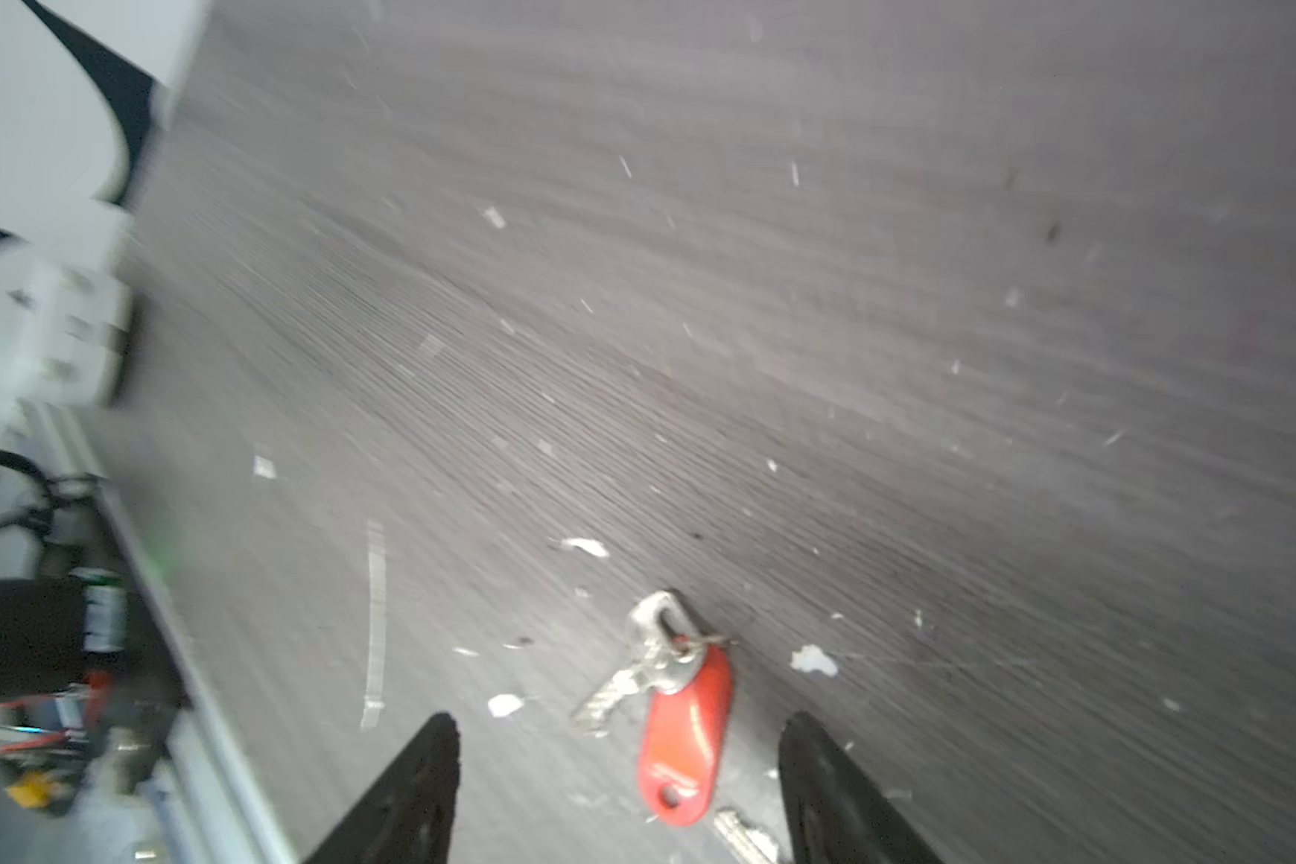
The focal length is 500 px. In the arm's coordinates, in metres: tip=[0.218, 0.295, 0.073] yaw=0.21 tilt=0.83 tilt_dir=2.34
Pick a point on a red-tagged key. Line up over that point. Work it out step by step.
Red-tagged key: at (687, 736)
Going straight down, the gripper lands at: (712, 682)
Error right in the picture: about -0.008 m
Error up in the picture: about -0.014 m
Picture right, in the arm's axes = (cos(yaw), sin(yaw)) = (cos(0.21), sin(0.21)) = (0.978, 0.208)
Picture up, in the arm's axes = (-sin(yaw), cos(yaw)) = (-0.208, 0.978)
Move = error right * picture right + error up * picture up = -0.008 * (0.978, 0.208) + (-0.014) * (-0.208, 0.978) = (-0.005, -0.015) m
Target = tip + move = (0.218, 0.295) + (-0.005, -0.015) = (0.213, 0.280) m
Length of the move = sqrt((-0.005)^2 + (-0.015)^2) = 0.016 m
Lined up before moving (within 0.02 m)? 0.016 < 0.02, so yes
